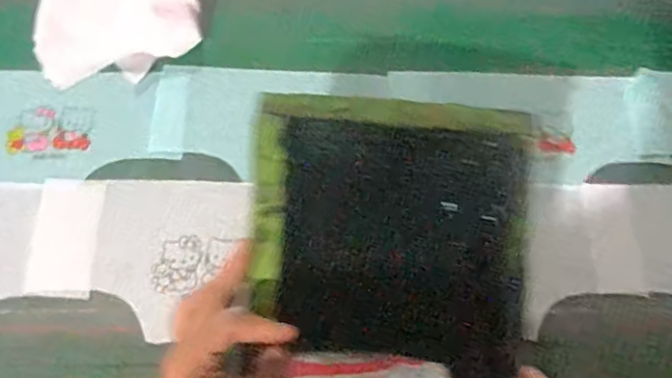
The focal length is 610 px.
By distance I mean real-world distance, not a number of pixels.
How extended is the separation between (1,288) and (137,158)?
173 mm

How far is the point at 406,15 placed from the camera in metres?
0.702

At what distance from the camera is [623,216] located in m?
0.610

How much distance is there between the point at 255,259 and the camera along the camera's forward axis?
18.25 inches

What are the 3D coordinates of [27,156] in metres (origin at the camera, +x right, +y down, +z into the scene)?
(-0.309, -0.032, 0.607)

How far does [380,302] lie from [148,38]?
0.381 m

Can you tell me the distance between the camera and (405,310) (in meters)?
0.504

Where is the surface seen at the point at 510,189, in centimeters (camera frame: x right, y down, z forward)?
(14.6, 0.1, 51.3)

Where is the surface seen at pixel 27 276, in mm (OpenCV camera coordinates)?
(-286, 81, 559)

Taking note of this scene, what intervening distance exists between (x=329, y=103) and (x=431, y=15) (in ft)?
0.910

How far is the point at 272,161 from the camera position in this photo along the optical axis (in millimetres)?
481

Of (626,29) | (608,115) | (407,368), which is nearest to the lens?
(407,368)

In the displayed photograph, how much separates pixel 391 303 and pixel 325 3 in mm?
363

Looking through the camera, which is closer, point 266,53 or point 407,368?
point 407,368

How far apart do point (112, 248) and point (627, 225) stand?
0.501 m

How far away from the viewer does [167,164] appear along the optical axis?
2.008 feet

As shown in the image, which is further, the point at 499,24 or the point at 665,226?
the point at 499,24

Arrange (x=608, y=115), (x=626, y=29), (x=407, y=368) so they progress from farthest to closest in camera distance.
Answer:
(x=626, y=29)
(x=608, y=115)
(x=407, y=368)

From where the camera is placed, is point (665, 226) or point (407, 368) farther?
point (665, 226)

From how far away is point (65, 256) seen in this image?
56.8 centimetres

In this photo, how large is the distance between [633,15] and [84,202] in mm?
643

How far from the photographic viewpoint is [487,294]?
50.5 centimetres

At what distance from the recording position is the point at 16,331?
1.780 feet
